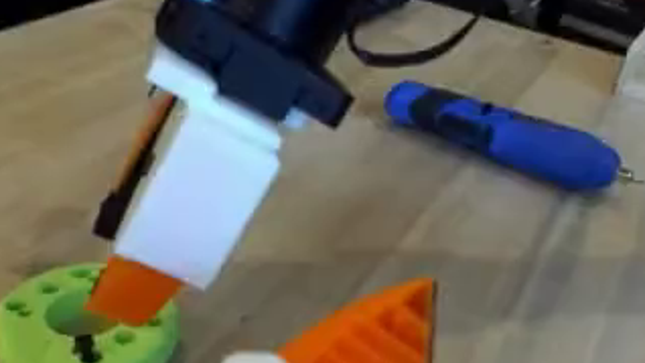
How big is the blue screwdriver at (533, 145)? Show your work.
Real size ≈ 22.5 cm
Endpoints: (389, 94), (634, 181)
Size in the image = sqrt((634 - 389)^2 + (181 - 94)^2) = 260 px
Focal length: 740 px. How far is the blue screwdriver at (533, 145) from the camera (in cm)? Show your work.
Distance from the camera = focal length * real size / size in the image = 740 * 22.5 / 260 = 64.0 cm
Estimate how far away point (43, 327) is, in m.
0.363
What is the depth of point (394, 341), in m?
0.146
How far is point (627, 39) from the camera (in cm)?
175.6
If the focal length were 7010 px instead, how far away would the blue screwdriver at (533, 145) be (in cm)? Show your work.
Distance from the camera = focal length * real size / size in the image = 7010 * 22.5 / 260 = 606.6 cm
